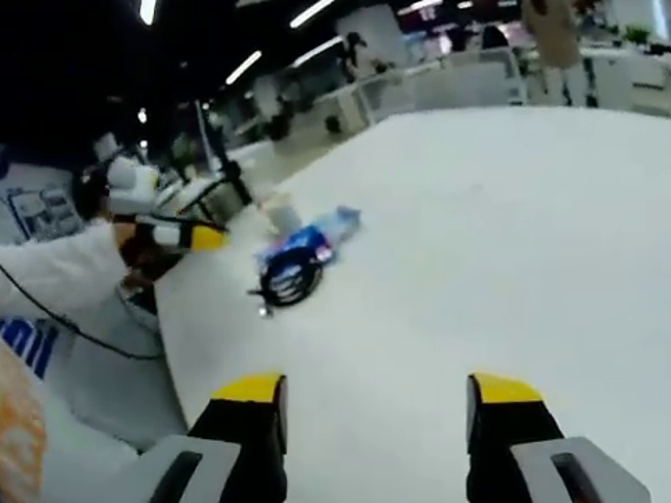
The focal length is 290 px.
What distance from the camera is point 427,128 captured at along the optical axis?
881 mm

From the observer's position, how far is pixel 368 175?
734 millimetres

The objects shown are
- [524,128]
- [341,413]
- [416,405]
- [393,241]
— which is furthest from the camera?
[524,128]

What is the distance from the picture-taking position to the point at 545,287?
0.265 metres

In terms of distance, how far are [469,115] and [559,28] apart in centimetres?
192.1

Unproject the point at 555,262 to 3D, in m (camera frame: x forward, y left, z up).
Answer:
(0.282, -0.262, -0.015)

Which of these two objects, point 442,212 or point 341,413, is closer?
point 341,413

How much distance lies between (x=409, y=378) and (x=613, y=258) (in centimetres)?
28.6

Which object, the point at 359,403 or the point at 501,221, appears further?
the point at 501,221

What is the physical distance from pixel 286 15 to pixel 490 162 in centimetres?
513.4

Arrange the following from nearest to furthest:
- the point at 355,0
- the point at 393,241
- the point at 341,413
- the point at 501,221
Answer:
the point at 341,413, the point at 501,221, the point at 393,241, the point at 355,0

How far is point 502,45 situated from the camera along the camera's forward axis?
1.811 meters

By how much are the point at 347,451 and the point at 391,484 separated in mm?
56

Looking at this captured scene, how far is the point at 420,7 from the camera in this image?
102.21 inches

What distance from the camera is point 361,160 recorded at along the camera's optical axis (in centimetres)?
86.0

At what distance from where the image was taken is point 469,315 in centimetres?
29.1

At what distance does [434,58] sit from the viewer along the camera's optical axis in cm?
300.1

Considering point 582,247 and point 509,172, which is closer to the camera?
point 582,247

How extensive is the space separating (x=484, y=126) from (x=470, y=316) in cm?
66.5

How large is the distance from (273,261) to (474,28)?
3714 mm

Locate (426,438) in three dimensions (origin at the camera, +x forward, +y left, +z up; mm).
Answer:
(208, -73, -164)

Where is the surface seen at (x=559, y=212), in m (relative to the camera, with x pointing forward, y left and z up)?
(0.337, -0.326, 0.056)

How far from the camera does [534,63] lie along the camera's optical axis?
1.865m
